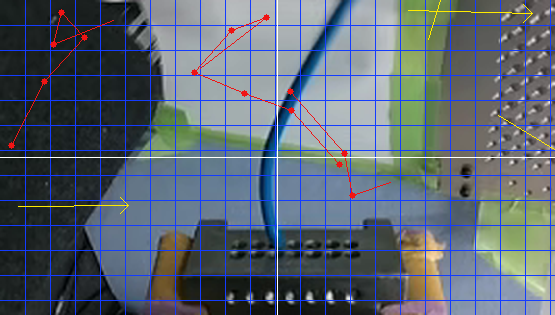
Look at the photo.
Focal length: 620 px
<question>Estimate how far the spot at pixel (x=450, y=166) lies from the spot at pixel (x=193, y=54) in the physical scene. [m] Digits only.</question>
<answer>0.271</answer>
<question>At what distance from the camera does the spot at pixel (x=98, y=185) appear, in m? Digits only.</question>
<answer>0.614</answer>
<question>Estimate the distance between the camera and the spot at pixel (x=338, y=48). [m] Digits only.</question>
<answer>0.534</answer>
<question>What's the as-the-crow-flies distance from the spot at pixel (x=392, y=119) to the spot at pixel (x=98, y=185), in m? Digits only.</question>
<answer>0.291</answer>
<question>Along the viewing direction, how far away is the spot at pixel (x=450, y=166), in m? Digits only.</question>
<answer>0.600</answer>
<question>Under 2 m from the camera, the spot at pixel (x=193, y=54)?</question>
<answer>Yes</answer>
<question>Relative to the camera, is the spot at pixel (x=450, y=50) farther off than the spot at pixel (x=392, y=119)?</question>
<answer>No</answer>
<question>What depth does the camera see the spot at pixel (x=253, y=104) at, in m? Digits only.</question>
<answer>0.625</answer>
